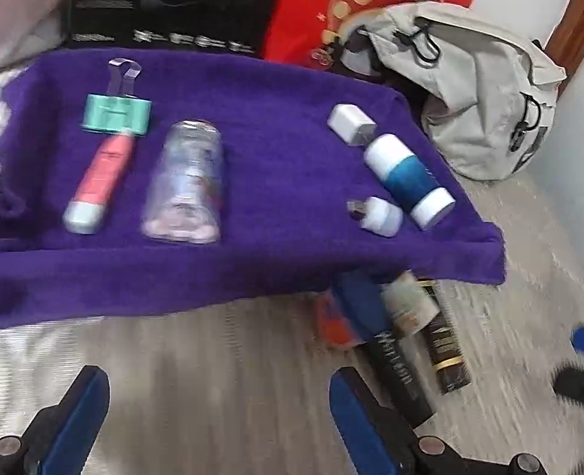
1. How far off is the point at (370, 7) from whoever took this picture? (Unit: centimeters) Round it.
Depth: 33 centimeters.
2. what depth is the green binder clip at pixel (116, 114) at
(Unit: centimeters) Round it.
The camera is 23 centimeters from the green binder clip at pixel (116, 114).
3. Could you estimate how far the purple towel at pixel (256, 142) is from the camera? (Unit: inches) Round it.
Estimated at 11 inches.
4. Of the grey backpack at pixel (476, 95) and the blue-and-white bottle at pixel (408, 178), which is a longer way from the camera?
The grey backpack, it's more distant.
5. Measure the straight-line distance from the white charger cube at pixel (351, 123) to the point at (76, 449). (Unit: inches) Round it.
About 12 inches, straight-line.
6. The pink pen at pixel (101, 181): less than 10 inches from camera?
Yes
